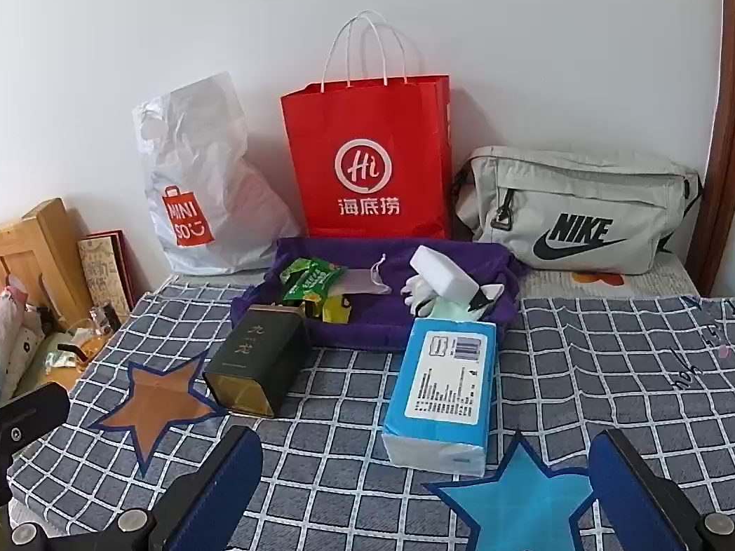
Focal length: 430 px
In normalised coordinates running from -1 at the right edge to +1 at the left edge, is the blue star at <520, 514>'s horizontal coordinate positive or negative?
negative
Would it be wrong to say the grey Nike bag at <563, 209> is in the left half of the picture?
yes
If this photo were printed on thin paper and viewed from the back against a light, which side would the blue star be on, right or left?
left
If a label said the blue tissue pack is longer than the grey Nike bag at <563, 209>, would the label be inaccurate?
yes
